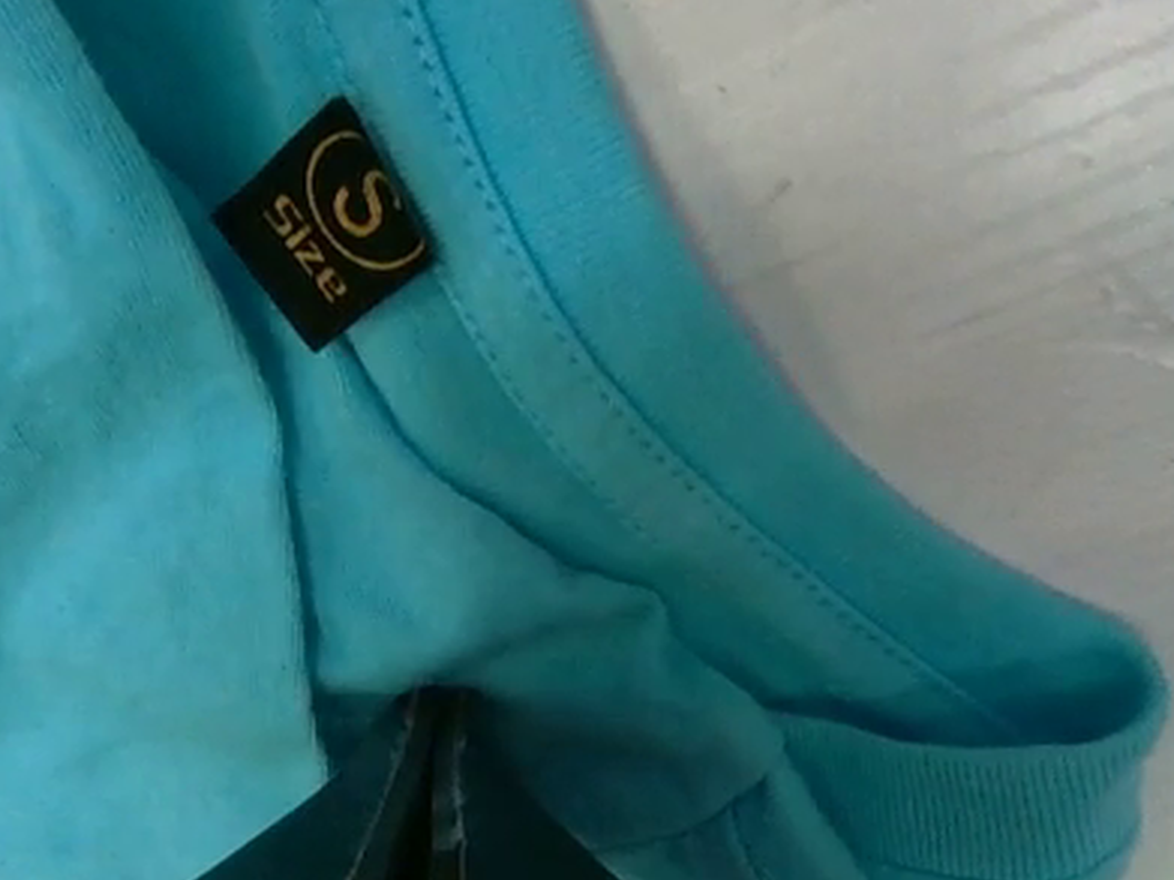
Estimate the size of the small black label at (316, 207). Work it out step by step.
Actual size ≈ 1.6 cm
Edges: (277, 158), (384, 295)
Size in the image = √((384 - 277)² + (295 - 158)²) = 174 px
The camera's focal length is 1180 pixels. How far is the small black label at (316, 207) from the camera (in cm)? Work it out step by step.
Distance = focal length × actual size / size in the image = 1180 × 1.6 / 174 = 10.9 cm
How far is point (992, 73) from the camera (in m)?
0.095
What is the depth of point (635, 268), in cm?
11.0
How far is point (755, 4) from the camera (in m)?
0.096
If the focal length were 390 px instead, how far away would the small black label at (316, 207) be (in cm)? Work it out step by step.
Distance = focal length × actual size / size in the image = 390 × 1.6 / 174 = 3.6 cm
